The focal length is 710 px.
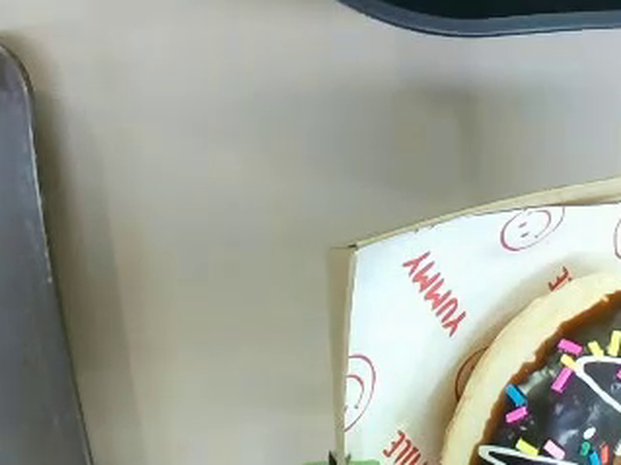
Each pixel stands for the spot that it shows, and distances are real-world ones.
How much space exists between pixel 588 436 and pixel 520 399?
2.1 cm

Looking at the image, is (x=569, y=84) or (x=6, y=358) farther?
(x=6, y=358)

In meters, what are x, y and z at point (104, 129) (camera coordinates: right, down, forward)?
(-0.093, -0.048, 0.309)

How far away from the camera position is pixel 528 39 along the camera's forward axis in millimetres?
291

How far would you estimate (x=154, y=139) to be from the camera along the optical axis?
309 mm

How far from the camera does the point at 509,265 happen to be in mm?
144

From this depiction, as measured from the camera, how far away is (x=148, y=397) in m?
0.335

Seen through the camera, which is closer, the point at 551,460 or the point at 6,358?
the point at 551,460

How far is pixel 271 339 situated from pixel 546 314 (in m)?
0.196

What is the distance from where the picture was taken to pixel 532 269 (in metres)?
0.145

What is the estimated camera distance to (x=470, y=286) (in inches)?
5.60

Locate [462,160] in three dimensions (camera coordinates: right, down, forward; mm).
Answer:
(66, -32, 304)

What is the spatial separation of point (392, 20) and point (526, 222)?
0.173 m

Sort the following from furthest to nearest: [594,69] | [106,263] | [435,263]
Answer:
[106,263], [594,69], [435,263]

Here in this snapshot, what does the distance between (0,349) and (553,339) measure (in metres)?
0.283

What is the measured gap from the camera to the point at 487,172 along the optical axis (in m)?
0.305

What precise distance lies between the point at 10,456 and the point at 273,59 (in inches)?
9.73

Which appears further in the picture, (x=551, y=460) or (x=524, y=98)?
(x=524, y=98)

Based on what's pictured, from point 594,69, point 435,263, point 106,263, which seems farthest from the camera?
point 106,263

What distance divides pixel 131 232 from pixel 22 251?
56mm

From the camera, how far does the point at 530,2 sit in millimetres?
286

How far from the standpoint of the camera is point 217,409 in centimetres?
33.5

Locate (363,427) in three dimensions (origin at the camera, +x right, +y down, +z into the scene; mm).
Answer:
(11, 40, 141)
